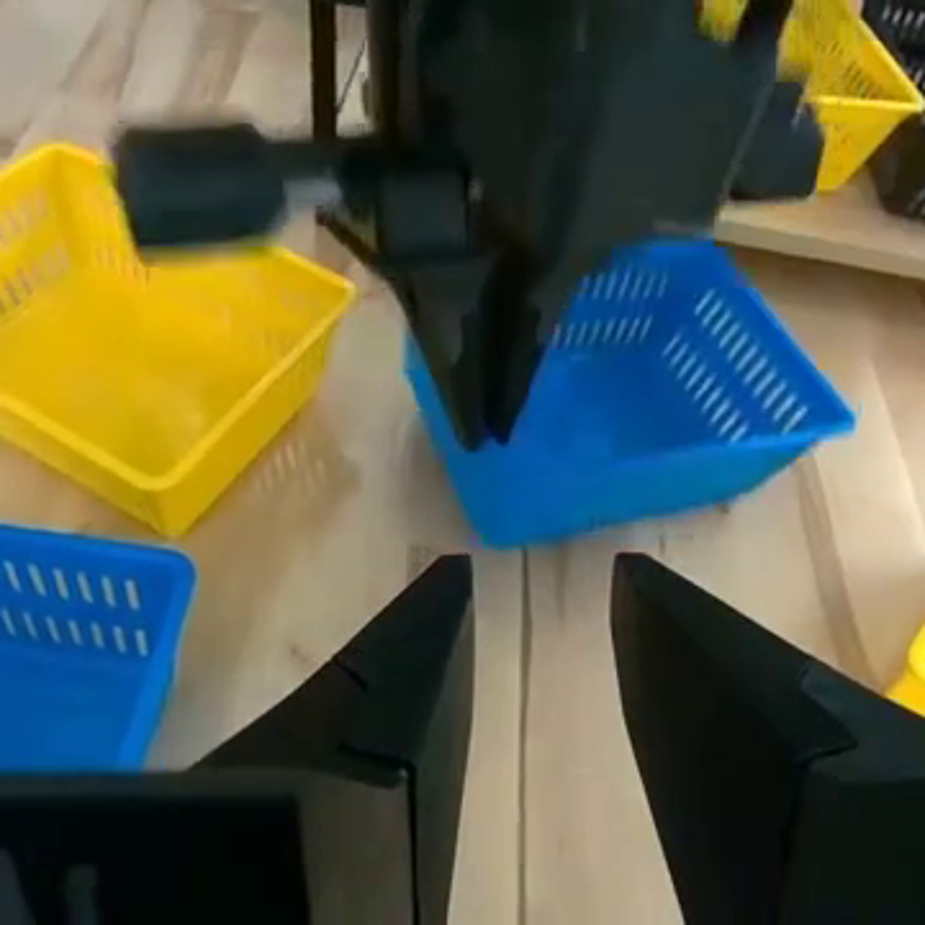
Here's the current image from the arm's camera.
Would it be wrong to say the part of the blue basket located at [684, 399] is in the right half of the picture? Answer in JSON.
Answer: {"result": "no"}
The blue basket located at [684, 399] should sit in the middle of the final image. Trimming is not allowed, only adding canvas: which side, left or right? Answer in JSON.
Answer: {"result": "right"}
